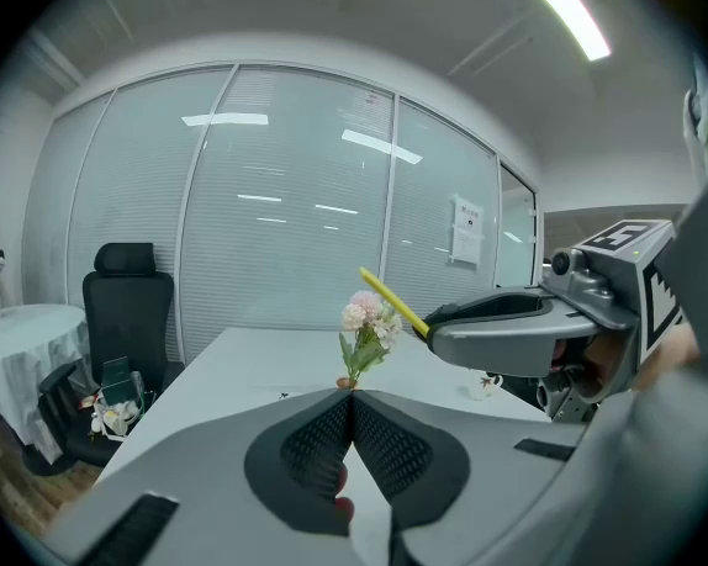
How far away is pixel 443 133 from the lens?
115.2 cm

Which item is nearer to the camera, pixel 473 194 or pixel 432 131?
pixel 432 131

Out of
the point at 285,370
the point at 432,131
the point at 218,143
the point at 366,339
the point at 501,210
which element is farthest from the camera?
the point at 501,210

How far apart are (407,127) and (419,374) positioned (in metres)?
1.481

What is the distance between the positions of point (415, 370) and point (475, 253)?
1149 millimetres

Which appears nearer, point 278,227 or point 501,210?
point 278,227

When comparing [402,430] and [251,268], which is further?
[251,268]

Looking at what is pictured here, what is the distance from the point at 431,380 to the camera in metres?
0.553

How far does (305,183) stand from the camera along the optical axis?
0.911 meters

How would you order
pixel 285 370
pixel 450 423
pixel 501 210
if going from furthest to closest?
pixel 501 210
pixel 285 370
pixel 450 423

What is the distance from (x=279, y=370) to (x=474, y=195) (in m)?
1.722

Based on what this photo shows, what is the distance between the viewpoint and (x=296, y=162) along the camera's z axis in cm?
88.6

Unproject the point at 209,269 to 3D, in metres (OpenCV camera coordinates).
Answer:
(-0.732, -0.076, 0.807)

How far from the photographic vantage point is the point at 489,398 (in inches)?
17.07

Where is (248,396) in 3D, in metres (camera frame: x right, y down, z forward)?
(-0.269, 0.285, 0.387)

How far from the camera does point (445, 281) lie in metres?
1.240

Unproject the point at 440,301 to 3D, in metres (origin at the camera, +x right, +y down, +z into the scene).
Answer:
(0.616, 0.127, 1.241)

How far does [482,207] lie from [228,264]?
1.836 metres

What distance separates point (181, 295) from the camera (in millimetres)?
769

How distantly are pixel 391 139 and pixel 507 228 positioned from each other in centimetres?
143.4

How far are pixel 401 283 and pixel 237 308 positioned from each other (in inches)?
37.04

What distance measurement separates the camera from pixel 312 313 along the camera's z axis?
3.204 ft

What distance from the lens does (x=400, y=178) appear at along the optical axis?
3.510 feet
